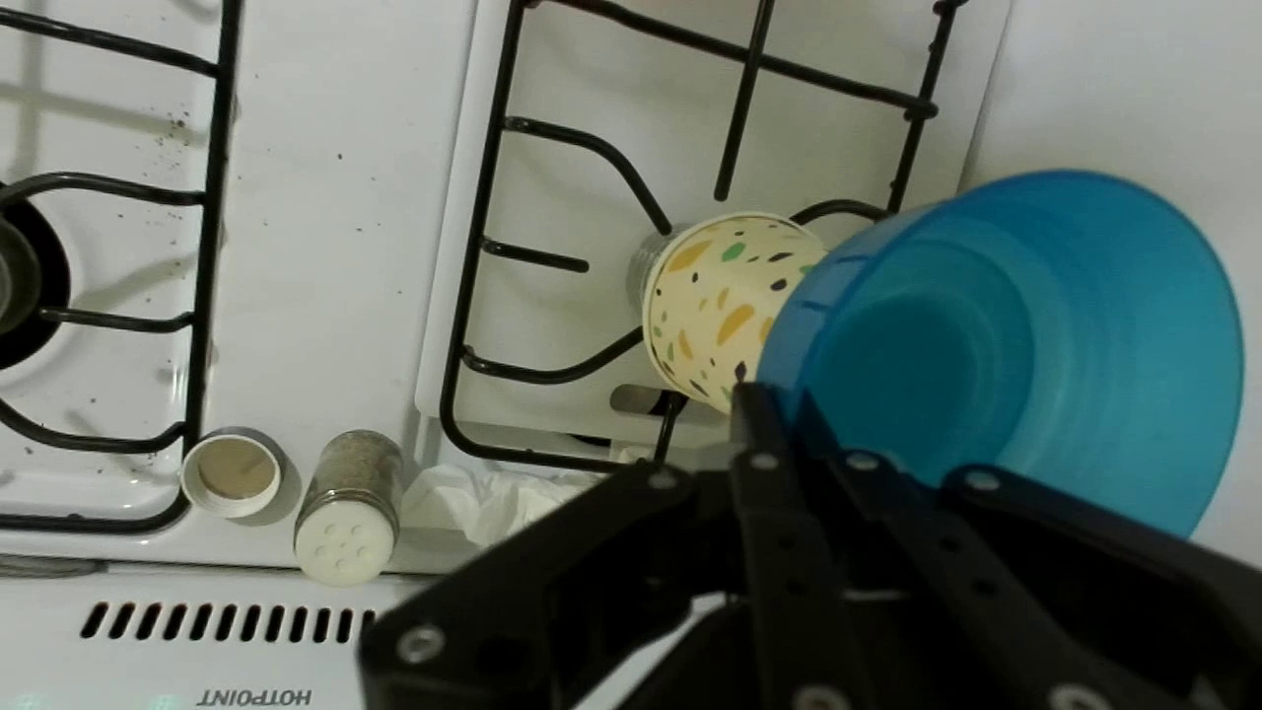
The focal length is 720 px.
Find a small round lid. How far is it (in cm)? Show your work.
Position in the image: (235, 476)
Endpoints: (192, 451), (275, 495)
Apparent size = √((275 - 192)² + (495 - 451)²) = 94 px
Physical size ≈ 4.4 cm
Distance from the camera = focal length · physical size / apparent size = 720 · 4.4 / 94 = 33.7 cm
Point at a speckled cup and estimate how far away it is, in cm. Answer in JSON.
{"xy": [725, 297], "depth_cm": 24.7}
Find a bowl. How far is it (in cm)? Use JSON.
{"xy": [1115, 315], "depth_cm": 19.2}
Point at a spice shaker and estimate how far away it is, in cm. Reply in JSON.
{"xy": [344, 532], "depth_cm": 30.4}
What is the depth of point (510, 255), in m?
0.359
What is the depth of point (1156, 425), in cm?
19.1
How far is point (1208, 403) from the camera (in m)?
0.183
